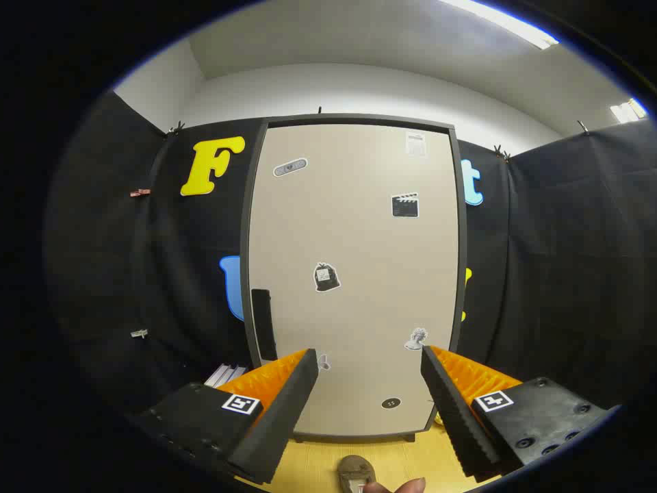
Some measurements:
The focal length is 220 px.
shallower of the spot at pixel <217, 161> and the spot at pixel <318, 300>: the spot at pixel <318, 300>
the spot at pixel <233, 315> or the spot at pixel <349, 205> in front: the spot at pixel <349, 205>
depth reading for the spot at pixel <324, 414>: 35.8 cm
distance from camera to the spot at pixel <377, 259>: 36.5 cm
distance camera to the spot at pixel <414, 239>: 36.1 cm
